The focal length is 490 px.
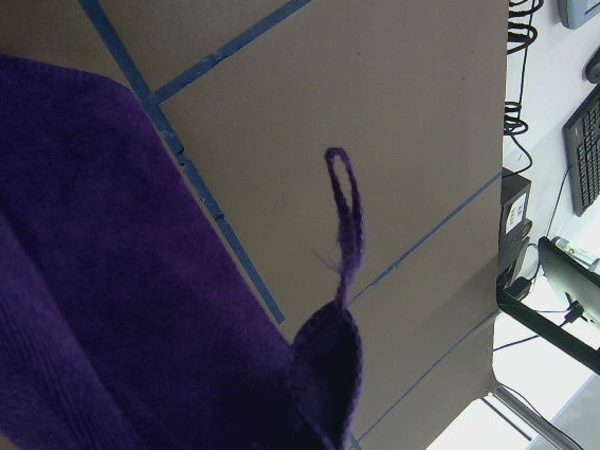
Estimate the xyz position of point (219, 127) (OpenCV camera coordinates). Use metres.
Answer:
(-0.064, -0.077, 0.390)

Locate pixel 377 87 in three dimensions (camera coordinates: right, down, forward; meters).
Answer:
(0.075, -0.134, 0.478)

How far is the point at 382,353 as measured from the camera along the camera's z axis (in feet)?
2.633

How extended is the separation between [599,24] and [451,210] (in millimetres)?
534

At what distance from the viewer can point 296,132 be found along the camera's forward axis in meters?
0.445

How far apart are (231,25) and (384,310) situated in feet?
1.623

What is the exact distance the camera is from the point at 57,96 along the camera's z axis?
0.299 m

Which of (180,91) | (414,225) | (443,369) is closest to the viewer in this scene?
(180,91)

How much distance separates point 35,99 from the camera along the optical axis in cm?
29.2

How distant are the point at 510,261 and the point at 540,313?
0.143 metres

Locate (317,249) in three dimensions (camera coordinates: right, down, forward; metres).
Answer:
(0.020, 0.027, 0.552)

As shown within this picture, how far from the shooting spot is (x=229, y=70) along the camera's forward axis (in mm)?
370

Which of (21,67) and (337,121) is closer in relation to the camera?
(21,67)

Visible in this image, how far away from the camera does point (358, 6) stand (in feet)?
1.361

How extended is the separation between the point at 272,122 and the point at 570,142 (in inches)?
35.50

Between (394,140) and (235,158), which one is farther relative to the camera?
(394,140)

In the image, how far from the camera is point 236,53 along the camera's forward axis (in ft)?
1.203

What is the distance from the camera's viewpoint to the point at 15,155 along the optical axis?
28.9 centimetres

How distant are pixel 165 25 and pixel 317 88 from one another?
0.496 feet

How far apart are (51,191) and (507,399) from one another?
1.289m

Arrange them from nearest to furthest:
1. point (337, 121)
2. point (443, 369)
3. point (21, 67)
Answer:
point (21, 67)
point (337, 121)
point (443, 369)

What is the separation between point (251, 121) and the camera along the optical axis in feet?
1.336

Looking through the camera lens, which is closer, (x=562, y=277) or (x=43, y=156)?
(x=43, y=156)
